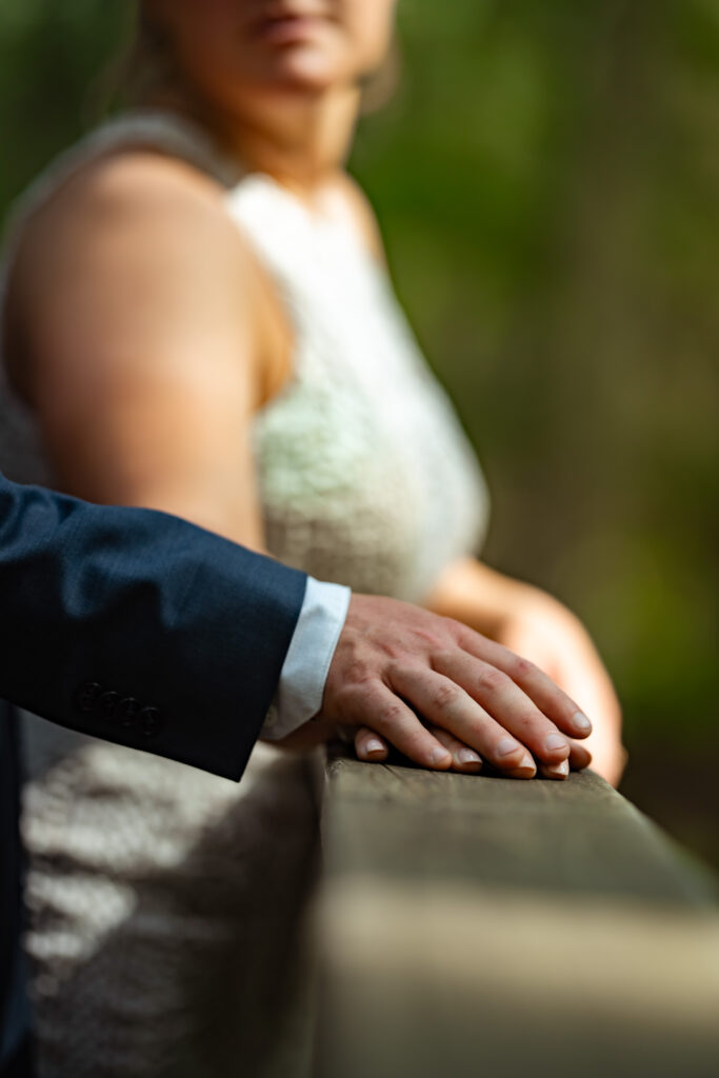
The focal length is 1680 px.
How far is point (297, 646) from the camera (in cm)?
87.6
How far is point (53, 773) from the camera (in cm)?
120.9
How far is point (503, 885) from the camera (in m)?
0.708
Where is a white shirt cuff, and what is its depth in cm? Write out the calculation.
Location: (307, 659)
Edge pixels: (279, 738), (333, 585)
Size in pixels = √((333 - 279)² + (738 - 585)²) = 162 px
Real size ≈ 8.5 cm
Distance = focal length × real size / size in pixels = 1680 × 8.5 / 162 = 88.1 cm
